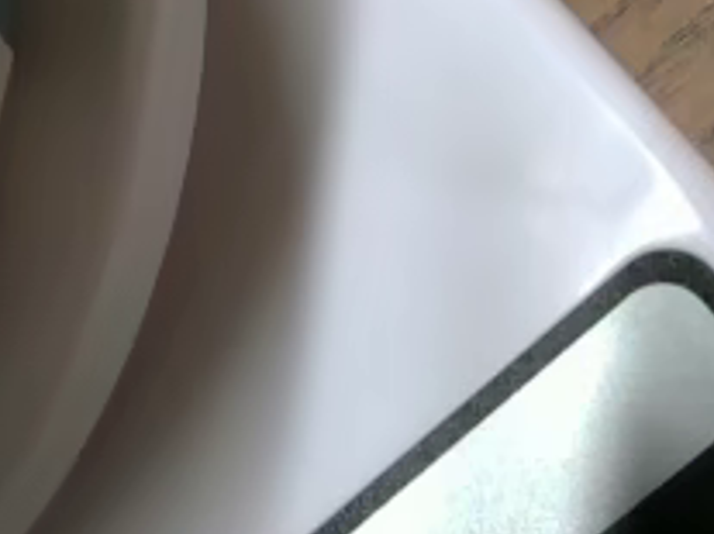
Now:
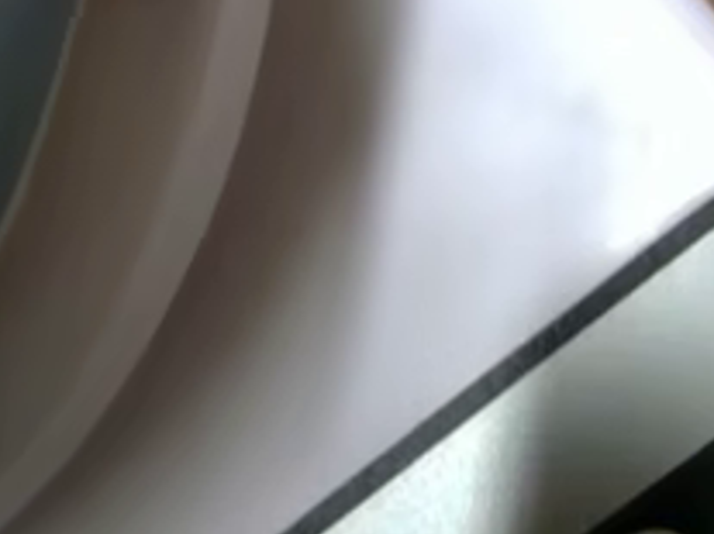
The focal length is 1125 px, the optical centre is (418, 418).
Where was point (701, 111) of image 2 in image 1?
[620, 179]
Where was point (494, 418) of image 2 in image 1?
[437, 480]
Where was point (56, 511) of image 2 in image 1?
out of view
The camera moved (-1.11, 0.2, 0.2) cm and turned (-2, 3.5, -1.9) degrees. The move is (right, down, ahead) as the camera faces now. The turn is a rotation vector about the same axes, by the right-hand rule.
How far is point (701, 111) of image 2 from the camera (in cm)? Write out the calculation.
Match in image 1: (620, 179)
Lens distortion: small
Without the rotation = (620, 179) rotated by (2, -3.5, 1.9) degrees = (559, 146)
Disparity in x = 559 - 701 = -142 px
Pixels from centre = 559 - 418 = 141 px
Depth = (focal length * move right - pixels from centre * move ahead) / disparity = (1125 * (-1.11) - 141 * 0.2) / (-142) = (-1248.75 - 28.2) / (-142) = -1276.95 / (-142) = 9.0 cm
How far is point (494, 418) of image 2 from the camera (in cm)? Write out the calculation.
Match in image 1: (437, 480)
Lens distortion: small
Without the rotation = (437, 480) rotated by (2, -3.5, 1.9) degrees = (367, 440)
Disparity in x = 367 - 494 = -127 px
Pixels from centre = 367 - 418 = -51 px
Depth = (focal length * move right - pixels from centre * move ahead) / disparity = (1125 * (-1.11) - (-51) * 0.2) / (-127) = (-1248.75 - (-10.2)) / (-127) = -1238.55 / (-127) = 9.8 cm
